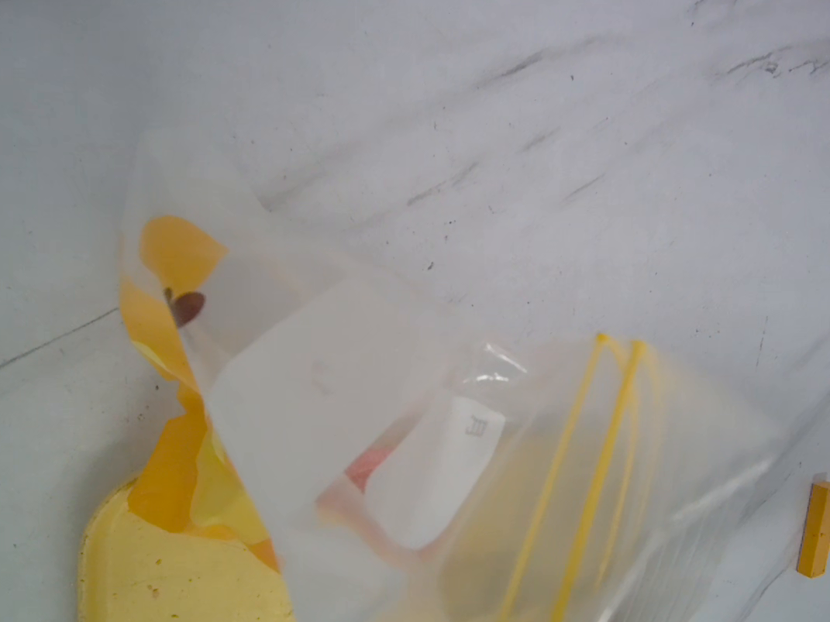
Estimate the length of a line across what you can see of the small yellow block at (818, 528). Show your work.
True span ≈ 9.4 cm
Edge pixels: (810, 577), (827, 482)
Span in the image = √((827 − 810)² + (577 − 482)²) = 97 px
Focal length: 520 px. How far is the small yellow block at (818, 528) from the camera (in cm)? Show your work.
Depth = focal length × true span / span in the image = 520 × 9.4 / 97 = 50.4 cm
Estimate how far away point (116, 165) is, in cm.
19.2
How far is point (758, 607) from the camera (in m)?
0.52
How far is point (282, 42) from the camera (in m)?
0.21
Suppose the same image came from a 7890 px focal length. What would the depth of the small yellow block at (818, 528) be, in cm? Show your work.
Depth = focal length × true span / span in the image = 7890 × 9.4 / 97 = 764.6 cm
